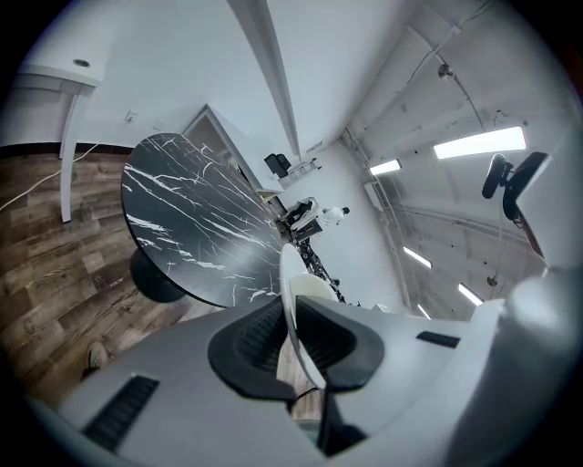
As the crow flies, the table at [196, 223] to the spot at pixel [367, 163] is 4.37m.
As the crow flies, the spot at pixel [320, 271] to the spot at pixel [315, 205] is 2.15m.
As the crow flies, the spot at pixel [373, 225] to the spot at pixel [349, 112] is 3.52m.
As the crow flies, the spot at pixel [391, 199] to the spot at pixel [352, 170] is 1.56m.
